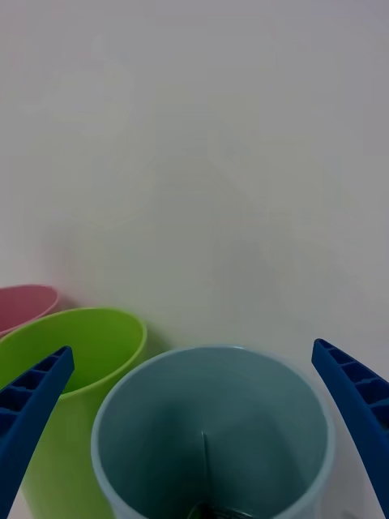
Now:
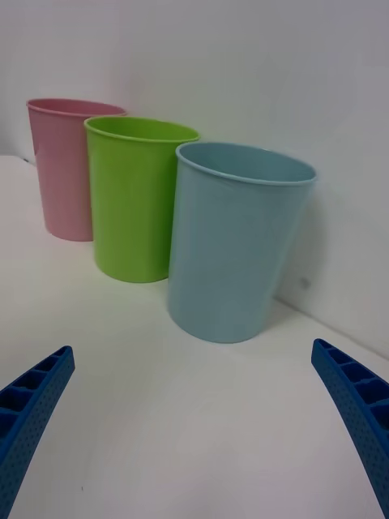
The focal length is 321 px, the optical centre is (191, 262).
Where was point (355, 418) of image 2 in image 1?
on the gripper
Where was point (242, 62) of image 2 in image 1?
[177, 238]
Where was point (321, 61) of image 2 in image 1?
[280, 233]
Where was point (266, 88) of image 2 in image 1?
[215, 267]
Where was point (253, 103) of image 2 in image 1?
[204, 284]
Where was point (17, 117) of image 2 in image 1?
out of view
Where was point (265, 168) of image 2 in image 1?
[242, 375]
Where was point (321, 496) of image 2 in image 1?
out of view
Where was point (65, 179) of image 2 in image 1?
out of view
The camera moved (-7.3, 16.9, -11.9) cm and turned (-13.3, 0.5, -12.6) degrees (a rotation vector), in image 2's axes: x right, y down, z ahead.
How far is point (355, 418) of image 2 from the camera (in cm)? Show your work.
Match in image 1: it moves with the camera, so can't triangulate
Depth by eye ≈ 9.9 cm
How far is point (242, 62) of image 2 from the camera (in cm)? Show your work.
Match in image 1: (177, 238)
Lens distortion: small
With the camera's turn undone = (177, 238) rotated by (13.3, -0.5, 12.6) degrees = (188, 158)
Shift in y = 158 - 62 = 96 px
Pixels from centre = 158 - 262 = -104 px
Depth = (focal length * move down - pixels from centre * move ahead) / shift = (321 * 16.9 - (-104) * (-11.9)) / 96 = (5424.9 - 1237.6) / 96 = 4187.3 / 96 = 43.6 cm
